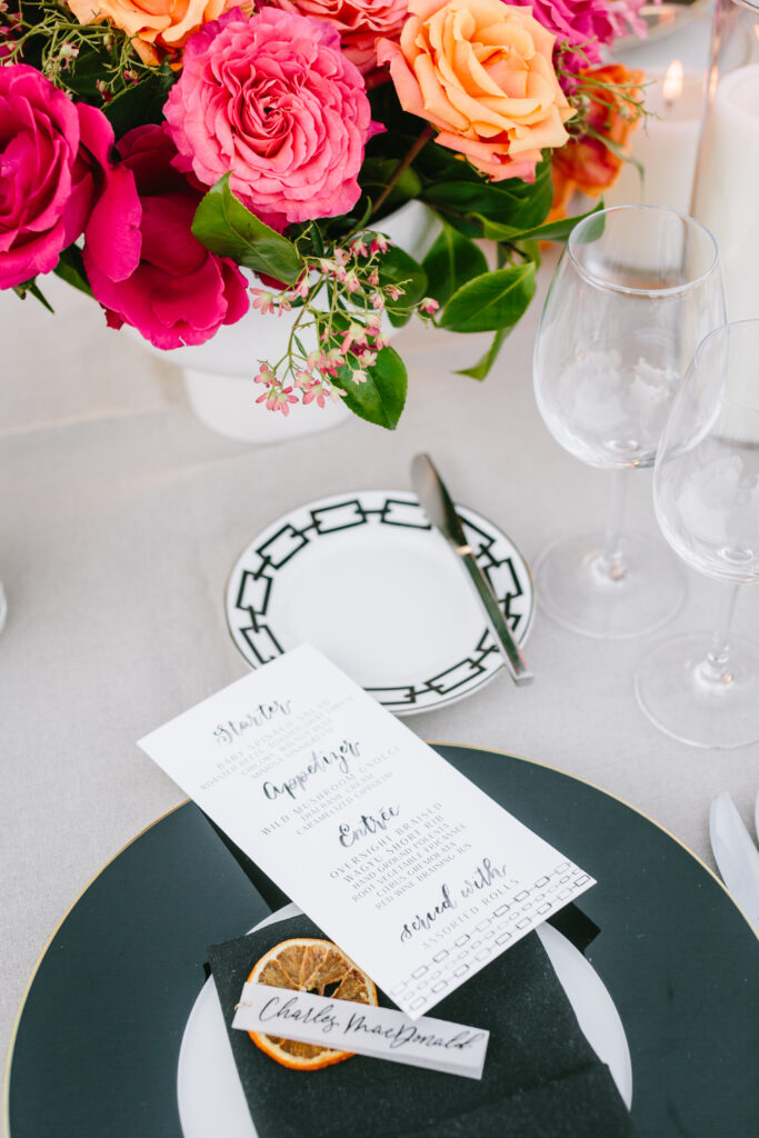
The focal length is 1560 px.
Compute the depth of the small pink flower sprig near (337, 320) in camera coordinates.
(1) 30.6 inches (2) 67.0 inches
1
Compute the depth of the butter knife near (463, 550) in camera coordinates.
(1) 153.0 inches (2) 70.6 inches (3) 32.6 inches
3
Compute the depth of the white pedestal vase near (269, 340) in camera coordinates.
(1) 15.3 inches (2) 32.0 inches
2
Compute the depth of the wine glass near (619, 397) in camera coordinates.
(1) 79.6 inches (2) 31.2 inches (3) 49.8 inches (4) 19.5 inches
2
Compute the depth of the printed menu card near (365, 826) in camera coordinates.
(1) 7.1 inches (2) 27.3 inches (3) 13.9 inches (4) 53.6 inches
2
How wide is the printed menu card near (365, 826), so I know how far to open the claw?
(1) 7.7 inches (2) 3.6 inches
2
